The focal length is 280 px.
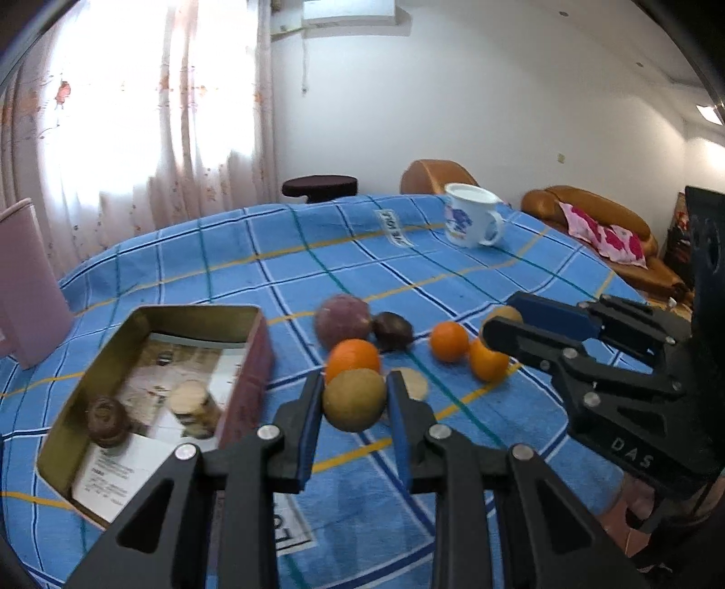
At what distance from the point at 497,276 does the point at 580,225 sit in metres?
2.115

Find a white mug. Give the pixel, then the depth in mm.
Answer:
[471, 214], 408 mm

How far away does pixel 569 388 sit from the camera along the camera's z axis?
0.079 meters

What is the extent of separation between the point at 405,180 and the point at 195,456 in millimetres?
2062

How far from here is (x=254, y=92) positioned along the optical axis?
5.151 ft

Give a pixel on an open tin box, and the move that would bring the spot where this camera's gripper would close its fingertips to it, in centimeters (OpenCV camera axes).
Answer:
(141, 325), offset (-21.5, -1.9, 8.8)

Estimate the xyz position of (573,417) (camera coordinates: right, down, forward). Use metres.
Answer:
(0.078, 0.038, 0.071)

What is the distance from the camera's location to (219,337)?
237mm

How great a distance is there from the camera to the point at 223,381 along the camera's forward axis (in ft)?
0.670

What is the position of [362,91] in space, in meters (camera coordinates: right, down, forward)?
(0.066, -1.912, 1.867)

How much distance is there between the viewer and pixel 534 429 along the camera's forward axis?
0.538 ft

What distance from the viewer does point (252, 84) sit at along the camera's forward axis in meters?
1.495

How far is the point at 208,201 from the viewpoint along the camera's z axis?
142.1 cm

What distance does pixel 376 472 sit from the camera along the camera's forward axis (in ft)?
0.487

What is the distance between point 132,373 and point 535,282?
0.519 m

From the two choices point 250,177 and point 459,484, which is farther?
point 250,177

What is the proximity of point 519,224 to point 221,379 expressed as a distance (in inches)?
21.15

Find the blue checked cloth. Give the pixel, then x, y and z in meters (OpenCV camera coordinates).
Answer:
(529, 430), at (0.132, 0.091, 0.164)

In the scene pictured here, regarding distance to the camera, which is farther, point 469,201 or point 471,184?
point 471,184

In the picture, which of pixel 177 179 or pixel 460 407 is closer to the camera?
pixel 460 407
